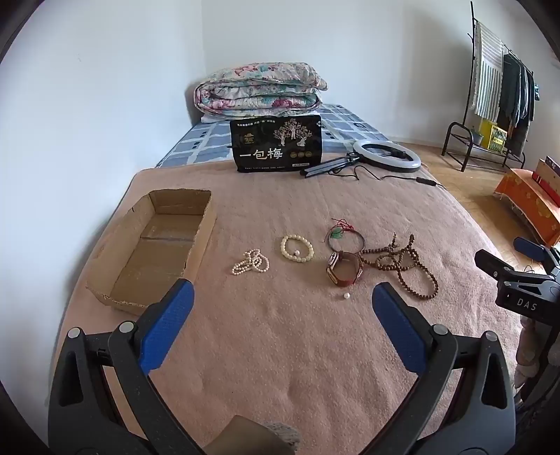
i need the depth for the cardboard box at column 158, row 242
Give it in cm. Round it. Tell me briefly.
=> The cardboard box at column 158, row 242 lies at roughly 37 cm from the camera.
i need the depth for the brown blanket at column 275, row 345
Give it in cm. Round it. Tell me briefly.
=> The brown blanket at column 275, row 345 lies at roughly 25 cm from the camera.
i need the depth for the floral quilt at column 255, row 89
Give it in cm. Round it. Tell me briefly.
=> The floral quilt at column 255, row 89 lies at roughly 102 cm from the camera.
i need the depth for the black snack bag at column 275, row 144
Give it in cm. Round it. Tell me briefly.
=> The black snack bag at column 275, row 144 lies at roughly 54 cm from the camera.
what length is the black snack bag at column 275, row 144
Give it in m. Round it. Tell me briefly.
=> At full length, the black snack bag at column 275, row 144 measures close to 0.24 m.
